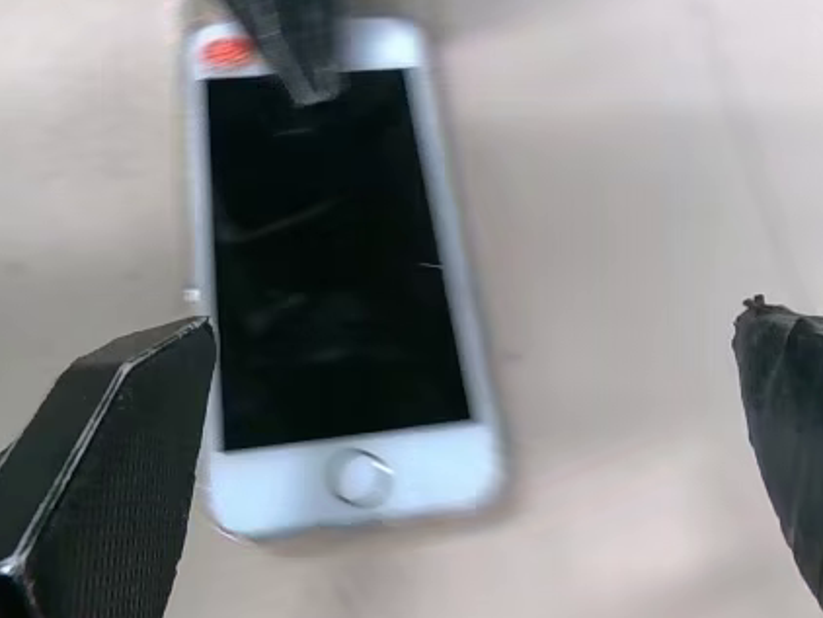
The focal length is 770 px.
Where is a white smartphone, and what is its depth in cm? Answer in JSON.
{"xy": [355, 414], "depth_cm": 15.1}
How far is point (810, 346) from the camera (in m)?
0.084
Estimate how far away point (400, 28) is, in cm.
18.5
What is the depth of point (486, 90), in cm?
18.3
